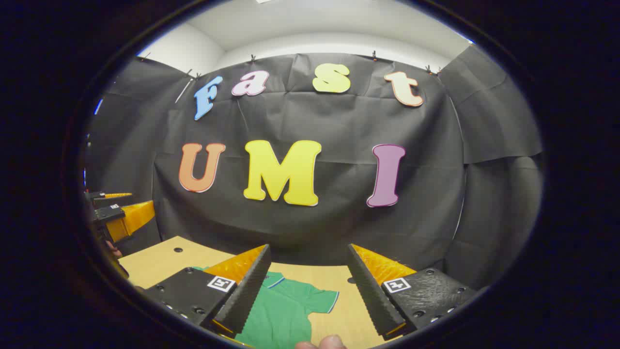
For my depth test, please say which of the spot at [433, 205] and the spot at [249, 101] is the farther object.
The spot at [249, 101] sits farther back.
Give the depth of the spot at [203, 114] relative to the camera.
I'd estimate 74.2 cm.
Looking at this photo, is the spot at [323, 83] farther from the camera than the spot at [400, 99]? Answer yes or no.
Yes.
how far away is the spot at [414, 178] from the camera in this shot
60.5 cm or so.
